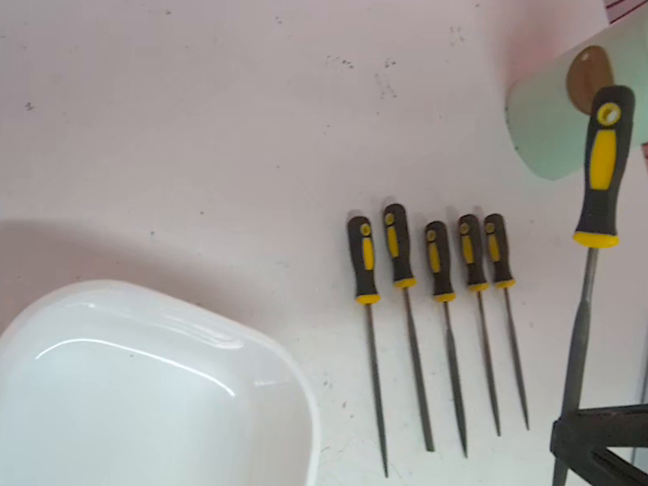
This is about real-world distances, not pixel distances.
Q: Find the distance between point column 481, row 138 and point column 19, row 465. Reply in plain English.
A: 45.2 cm
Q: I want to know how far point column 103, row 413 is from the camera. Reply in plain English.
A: Estimated at 28.8 cm.
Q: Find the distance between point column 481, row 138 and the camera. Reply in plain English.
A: Looks like 53.6 cm.
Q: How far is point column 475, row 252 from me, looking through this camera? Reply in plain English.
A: Looks like 46.9 cm.
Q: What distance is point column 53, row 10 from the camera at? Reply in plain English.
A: Somewhere near 33.2 cm.
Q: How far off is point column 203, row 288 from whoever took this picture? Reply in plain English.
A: About 34.0 cm from the camera.
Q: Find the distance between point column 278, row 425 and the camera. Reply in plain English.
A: Depth: 31.1 cm.
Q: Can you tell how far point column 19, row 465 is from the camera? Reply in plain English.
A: Approximately 26.1 cm.
